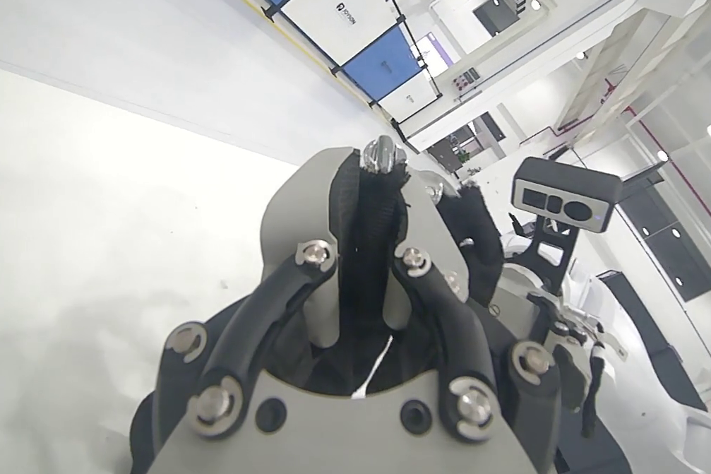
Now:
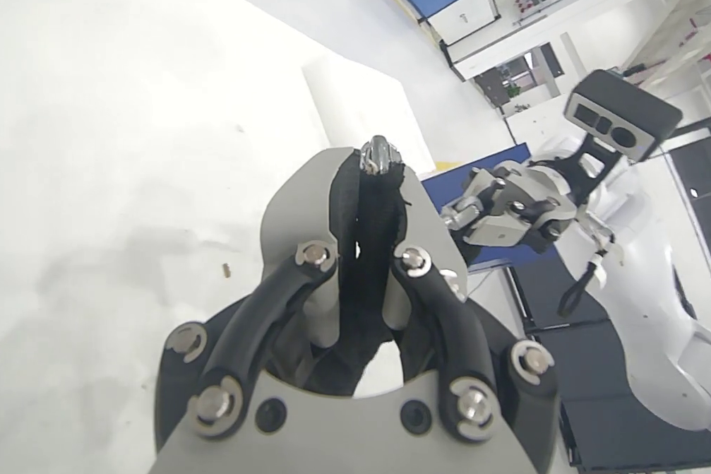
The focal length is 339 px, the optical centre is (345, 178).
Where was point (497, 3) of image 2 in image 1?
[437, 83]
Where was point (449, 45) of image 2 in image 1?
[400, 123]
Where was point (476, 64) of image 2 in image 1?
[427, 137]
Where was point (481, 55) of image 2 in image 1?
[430, 129]
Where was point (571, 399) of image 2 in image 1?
[581, 470]
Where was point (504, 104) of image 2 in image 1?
[457, 169]
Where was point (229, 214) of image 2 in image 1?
hidden
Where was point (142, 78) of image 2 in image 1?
[126, 263]
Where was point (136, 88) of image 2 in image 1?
[121, 277]
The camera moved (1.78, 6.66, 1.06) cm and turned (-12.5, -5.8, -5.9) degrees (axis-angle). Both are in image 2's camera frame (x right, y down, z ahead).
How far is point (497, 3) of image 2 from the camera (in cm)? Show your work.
Same point in image 1: (437, 83)
Lens distortion: small
Without the rotation = (437, 83) rotated by (12.5, 5.8, 5.9) degrees = (500, 5)
Parallax in x = 500 - 497 = 3 px, too small to triangulate
Depth ≈ 477.6 cm
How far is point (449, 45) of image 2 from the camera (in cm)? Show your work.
Same point in image 1: (400, 123)
Lens distortion: small
Without the rotation = (400, 123) rotated by (12.5, 5.8, 5.9) degrees = (450, 49)
Parallax in y = 49 - 45 = 4 px, too small to triangulate
Depth ≈ 534.2 cm
